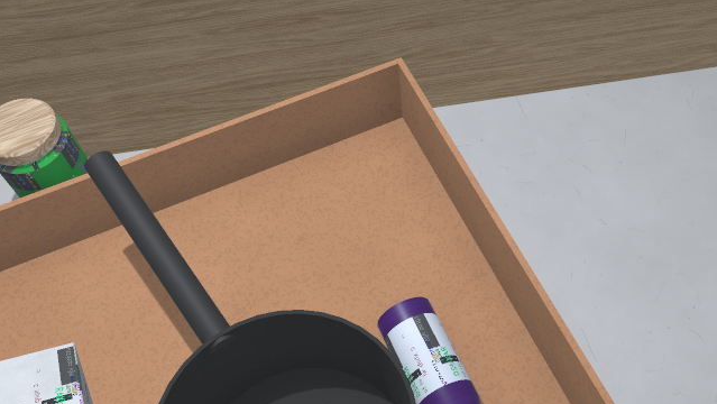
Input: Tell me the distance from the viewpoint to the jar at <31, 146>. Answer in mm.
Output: 640
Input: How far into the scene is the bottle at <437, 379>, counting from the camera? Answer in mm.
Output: 570
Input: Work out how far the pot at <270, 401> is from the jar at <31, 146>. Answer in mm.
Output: 266
